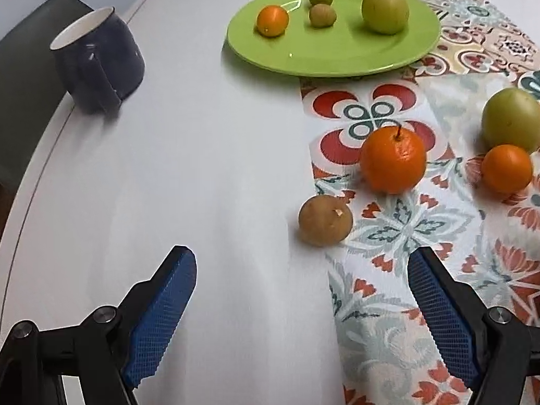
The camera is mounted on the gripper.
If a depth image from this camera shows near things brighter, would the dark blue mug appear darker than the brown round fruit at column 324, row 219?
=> Yes
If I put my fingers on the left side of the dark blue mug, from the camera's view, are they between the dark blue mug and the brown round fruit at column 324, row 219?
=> No
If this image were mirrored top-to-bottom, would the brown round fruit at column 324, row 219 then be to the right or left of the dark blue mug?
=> Right
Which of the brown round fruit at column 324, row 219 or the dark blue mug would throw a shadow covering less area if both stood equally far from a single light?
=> The brown round fruit
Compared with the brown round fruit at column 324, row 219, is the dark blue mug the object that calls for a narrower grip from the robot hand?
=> No
